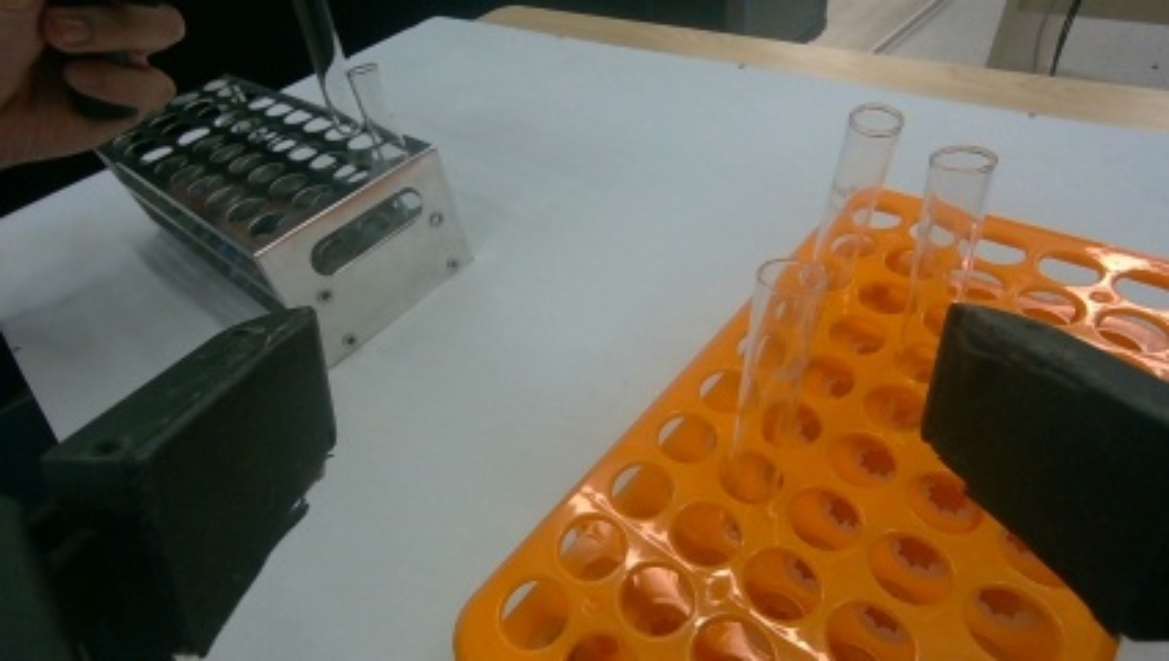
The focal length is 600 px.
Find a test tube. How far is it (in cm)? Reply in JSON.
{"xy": [875, 117], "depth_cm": 17.3}
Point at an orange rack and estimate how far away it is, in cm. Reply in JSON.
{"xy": [861, 571], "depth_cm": 14.9}
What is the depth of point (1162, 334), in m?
0.184
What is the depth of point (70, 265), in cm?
41.5
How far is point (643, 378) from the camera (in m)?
0.266
